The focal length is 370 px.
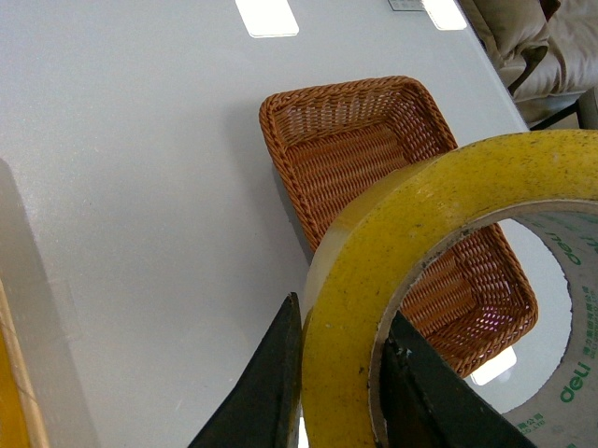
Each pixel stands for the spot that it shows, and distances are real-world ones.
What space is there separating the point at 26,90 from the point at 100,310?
0.238m

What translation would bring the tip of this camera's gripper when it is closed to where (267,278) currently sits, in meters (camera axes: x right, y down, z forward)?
(-0.041, 0.031, 0.288)

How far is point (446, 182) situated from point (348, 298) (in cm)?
3.2

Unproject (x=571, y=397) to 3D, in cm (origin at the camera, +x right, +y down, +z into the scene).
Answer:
(8.7, 5.4, 11.8)

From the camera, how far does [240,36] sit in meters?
0.497

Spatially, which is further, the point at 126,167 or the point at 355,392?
the point at 126,167

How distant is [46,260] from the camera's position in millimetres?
324

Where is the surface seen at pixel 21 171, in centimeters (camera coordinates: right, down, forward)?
(-25.8, -5.3, 34.4)

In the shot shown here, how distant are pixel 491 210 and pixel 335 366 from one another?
0.151 feet

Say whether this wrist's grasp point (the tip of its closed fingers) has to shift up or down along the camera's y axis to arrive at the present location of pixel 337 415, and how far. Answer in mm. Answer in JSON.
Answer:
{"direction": "down", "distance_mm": 19}

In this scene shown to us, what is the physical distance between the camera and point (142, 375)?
320 millimetres

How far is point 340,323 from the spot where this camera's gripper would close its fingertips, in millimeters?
24

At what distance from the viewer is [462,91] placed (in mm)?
619

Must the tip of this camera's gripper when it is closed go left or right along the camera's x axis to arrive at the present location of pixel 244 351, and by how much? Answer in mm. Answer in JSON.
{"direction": "left", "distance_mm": 61}

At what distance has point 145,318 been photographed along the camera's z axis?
338 millimetres

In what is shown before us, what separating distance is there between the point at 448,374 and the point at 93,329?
32.9 centimetres

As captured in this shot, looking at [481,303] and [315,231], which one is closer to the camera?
[315,231]

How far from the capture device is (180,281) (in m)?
0.361

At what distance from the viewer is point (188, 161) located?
40.7 cm

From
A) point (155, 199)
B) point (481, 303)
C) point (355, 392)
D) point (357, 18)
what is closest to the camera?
point (355, 392)

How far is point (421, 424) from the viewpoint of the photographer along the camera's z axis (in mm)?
66

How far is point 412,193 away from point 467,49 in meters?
0.732

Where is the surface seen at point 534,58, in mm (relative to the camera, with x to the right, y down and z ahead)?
(631, -454, 984)

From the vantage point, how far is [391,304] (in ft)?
0.254

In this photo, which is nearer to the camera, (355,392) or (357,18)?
(355,392)

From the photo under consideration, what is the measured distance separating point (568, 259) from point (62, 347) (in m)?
0.350

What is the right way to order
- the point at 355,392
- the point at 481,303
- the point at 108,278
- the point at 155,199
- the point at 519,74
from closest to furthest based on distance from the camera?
the point at 355,392 → the point at 108,278 → the point at 155,199 → the point at 481,303 → the point at 519,74
